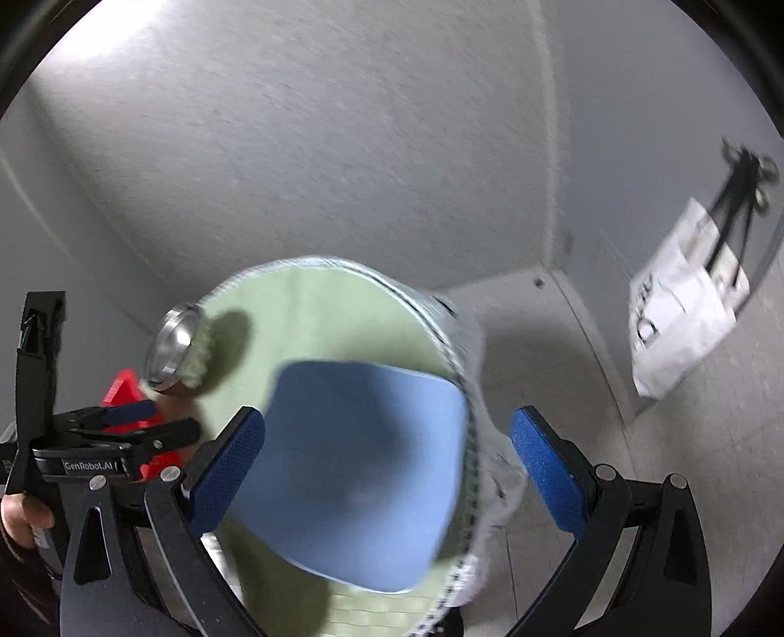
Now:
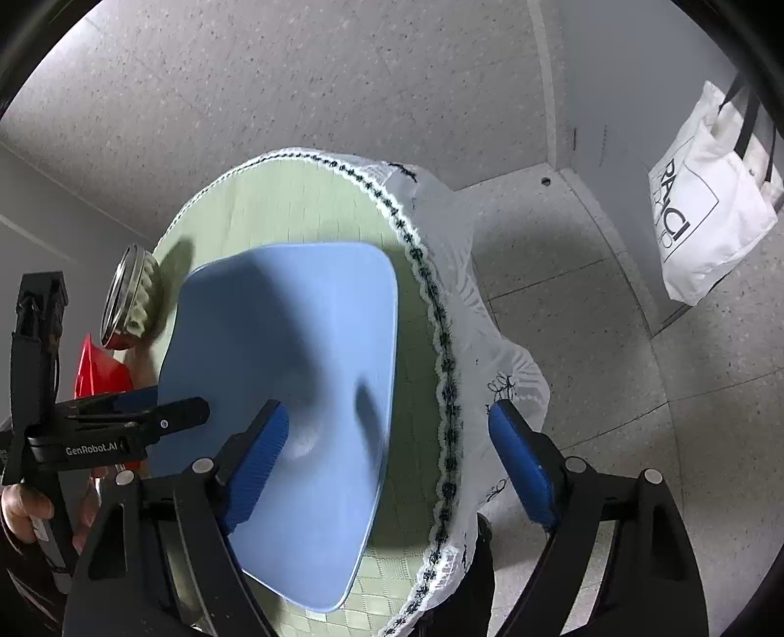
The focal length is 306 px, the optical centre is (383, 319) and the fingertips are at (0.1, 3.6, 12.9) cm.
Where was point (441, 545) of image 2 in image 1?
[465, 555]
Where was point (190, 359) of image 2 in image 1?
[285, 432]
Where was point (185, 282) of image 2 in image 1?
[286, 369]
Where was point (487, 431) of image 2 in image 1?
[494, 487]
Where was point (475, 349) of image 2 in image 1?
[485, 438]
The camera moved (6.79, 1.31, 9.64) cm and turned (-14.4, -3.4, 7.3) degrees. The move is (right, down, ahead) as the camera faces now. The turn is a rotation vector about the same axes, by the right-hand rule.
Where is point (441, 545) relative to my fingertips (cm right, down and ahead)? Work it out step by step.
Same point in image 1: (465, 555)
Lens distortion: too large to triangulate
Depth by eye ≈ 12.1 cm
Right of the camera ≈ 2.9 cm
Down from the camera ≈ 11.4 cm
Offset = (right, down, depth) − fingertips = (2.9, 11.4, 12.1) − (0.1, 3.6, 12.9) = (2.8, 7.8, -0.8) cm
Between the fingers? no
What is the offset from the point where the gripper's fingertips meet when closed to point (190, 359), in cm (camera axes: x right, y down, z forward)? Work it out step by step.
Same point in image 1: (285, 432)
Lens distortion: too large to triangulate
Depth by eye ≈ 18.7 cm
Right of the camera ≈ -13.9 cm
Down from the camera ≈ 2.9 cm
Offset = (right, down, depth) − fingertips = (-13.9, 2.9, 18.7) − (0.1, 3.6, 12.9) = (-14.0, -0.7, 5.8) cm
Between the fingers? no
